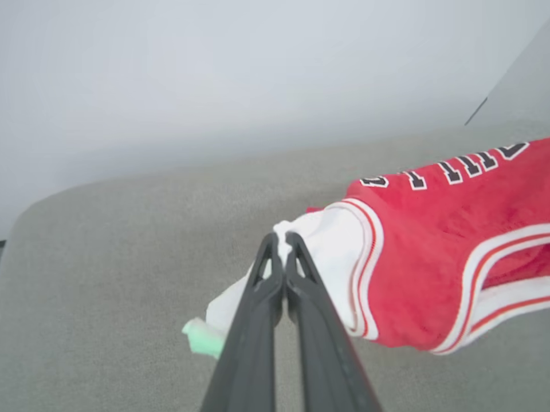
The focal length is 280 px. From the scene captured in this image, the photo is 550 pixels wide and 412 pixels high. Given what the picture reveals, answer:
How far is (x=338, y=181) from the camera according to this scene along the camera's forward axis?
1.494 ft

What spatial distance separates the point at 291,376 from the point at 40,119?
563 millimetres

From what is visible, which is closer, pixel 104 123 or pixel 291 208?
pixel 291 208

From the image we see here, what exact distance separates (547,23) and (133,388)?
0.856 m

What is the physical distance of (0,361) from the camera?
32.4cm

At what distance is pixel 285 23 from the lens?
0.404 m

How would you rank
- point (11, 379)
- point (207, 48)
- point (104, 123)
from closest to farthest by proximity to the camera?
point (11, 379) < point (207, 48) < point (104, 123)

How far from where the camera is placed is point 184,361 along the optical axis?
0.320 meters

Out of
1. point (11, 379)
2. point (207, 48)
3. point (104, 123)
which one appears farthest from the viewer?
point (104, 123)

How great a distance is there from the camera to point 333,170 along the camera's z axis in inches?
18.45

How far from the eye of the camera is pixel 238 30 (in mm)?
403

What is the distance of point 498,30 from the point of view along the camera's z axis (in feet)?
1.511

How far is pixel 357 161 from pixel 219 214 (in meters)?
0.250

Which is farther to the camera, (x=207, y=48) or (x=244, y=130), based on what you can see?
(x=244, y=130)

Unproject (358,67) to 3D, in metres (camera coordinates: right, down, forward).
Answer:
(0.149, -0.247, 0.488)

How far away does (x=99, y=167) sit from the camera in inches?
23.58

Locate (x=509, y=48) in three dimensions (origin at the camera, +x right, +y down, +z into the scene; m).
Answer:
(0.450, -0.302, 0.497)

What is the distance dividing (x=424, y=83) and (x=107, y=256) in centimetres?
63.0

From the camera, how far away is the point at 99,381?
0.310 meters

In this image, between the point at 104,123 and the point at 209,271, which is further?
the point at 104,123

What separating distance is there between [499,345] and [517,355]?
1.02 inches

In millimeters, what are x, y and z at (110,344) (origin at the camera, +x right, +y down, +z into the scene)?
(-189, 160, 329)

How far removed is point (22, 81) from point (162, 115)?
205mm
